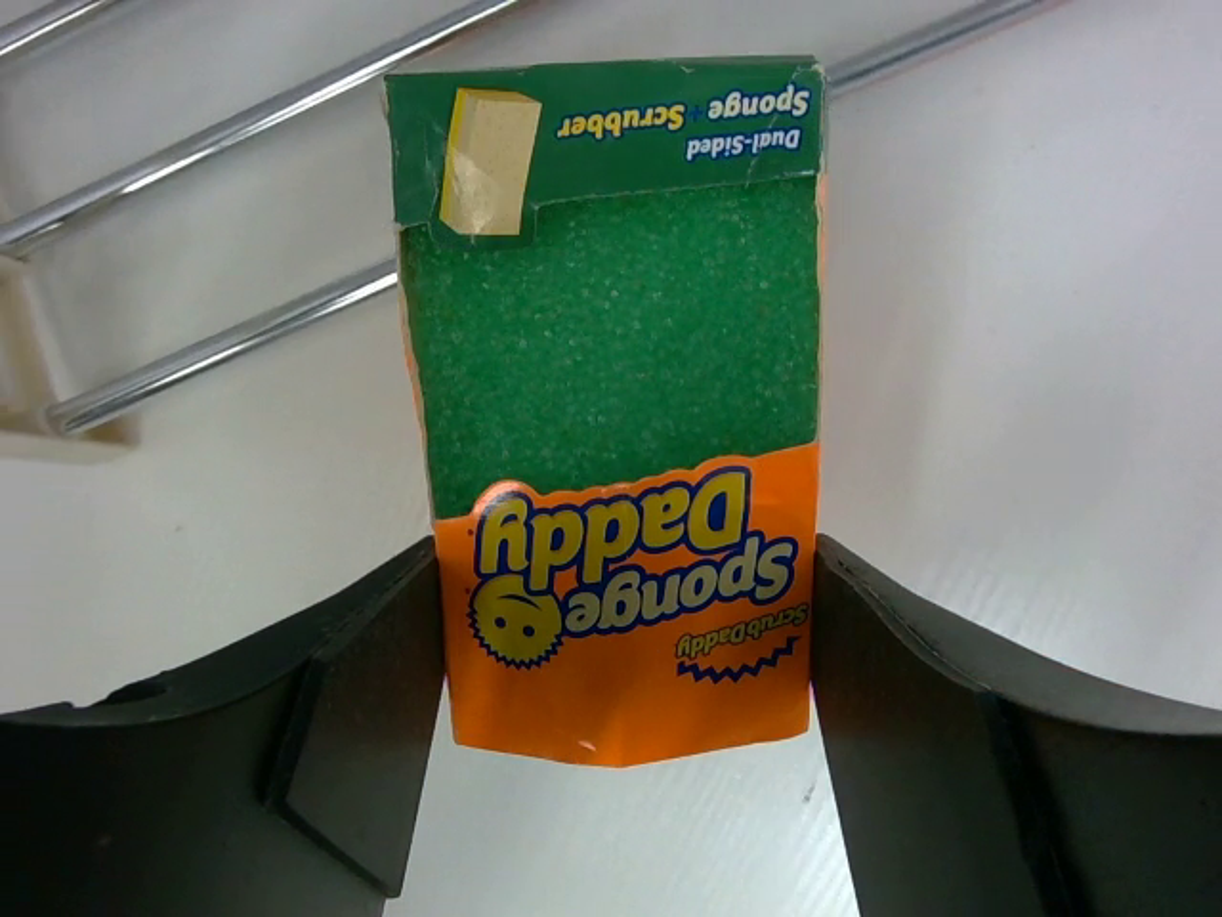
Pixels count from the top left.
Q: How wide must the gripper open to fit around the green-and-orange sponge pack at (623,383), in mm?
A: 67 mm
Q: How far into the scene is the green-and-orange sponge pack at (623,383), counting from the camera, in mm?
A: 125 mm
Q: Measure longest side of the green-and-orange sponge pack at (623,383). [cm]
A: 11.9 cm
